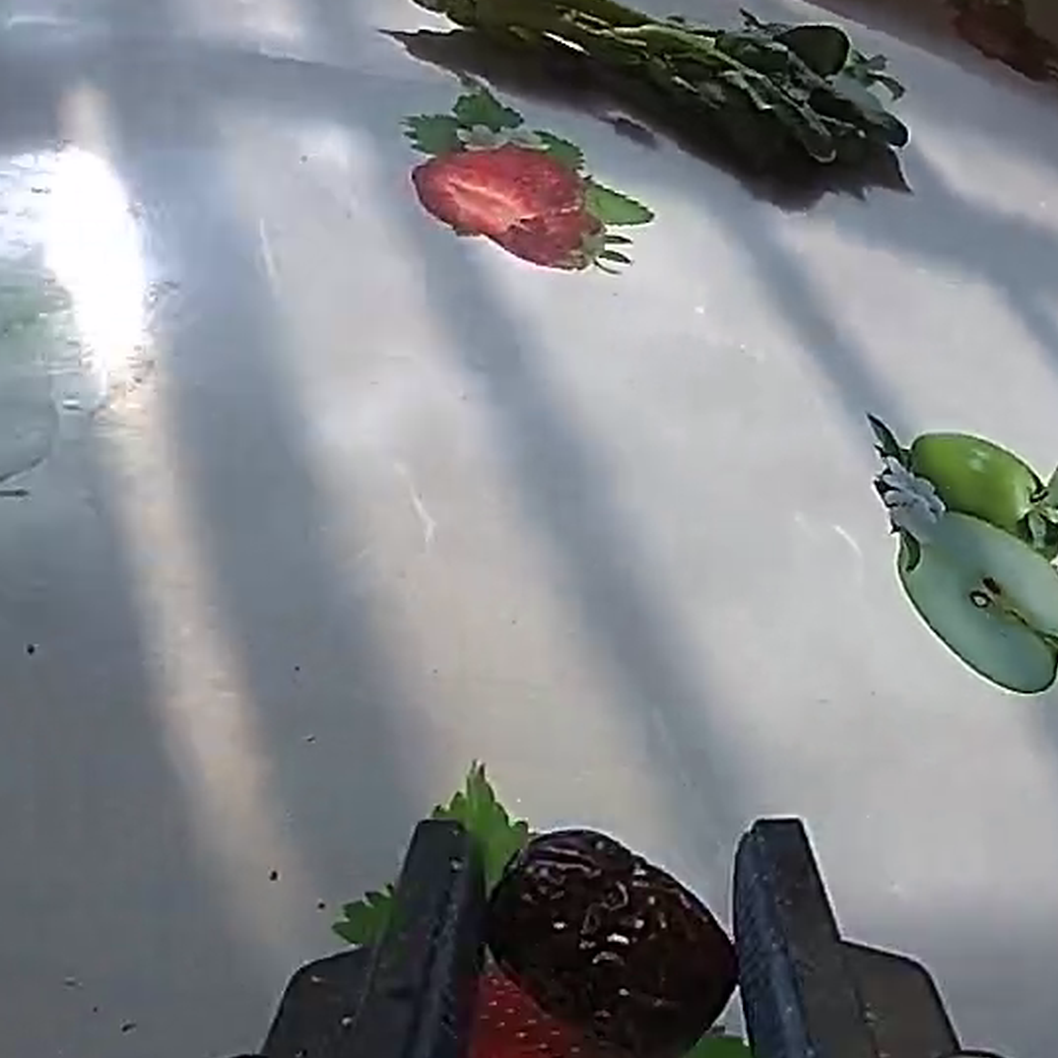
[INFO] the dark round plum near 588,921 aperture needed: 0.019 m
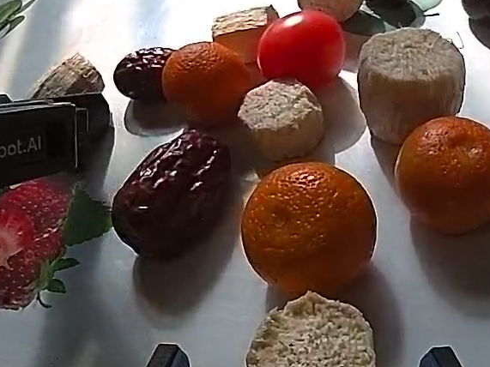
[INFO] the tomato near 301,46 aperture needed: 0.030 m
